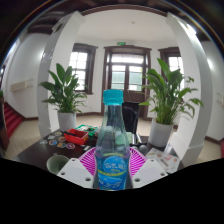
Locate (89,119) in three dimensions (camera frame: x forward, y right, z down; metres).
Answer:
(3.110, -0.841, 0.291)

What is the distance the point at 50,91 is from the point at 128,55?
11.126 feet

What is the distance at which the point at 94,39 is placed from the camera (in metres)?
2.702

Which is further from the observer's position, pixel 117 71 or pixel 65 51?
pixel 117 71

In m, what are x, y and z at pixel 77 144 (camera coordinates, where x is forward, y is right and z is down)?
(0.462, -0.208, 0.195)

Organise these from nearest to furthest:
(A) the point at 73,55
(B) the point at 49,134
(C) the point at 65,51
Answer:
(B) the point at 49,134 → (C) the point at 65,51 → (A) the point at 73,55

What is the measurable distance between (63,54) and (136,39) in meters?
2.932

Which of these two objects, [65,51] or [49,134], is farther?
[65,51]

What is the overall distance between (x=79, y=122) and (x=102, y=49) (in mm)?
3025

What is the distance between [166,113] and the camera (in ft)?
1.480

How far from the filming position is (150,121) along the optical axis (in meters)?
3.118

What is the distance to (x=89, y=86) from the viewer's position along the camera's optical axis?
3374 mm

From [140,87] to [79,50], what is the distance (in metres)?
3.056

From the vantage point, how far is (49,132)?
1.117 m

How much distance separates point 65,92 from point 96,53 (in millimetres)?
3457

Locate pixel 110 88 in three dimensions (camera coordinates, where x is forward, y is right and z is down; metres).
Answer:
(3.690, -0.089, -0.994)

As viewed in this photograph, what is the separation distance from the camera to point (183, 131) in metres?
0.972

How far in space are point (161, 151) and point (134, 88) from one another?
10.974 feet

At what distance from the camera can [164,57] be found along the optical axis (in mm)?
2445

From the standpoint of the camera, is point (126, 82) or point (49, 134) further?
point (126, 82)

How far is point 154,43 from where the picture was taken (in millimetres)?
2363

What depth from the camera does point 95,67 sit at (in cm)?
320.0

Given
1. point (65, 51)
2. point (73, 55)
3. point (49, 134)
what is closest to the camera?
point (49, 134)
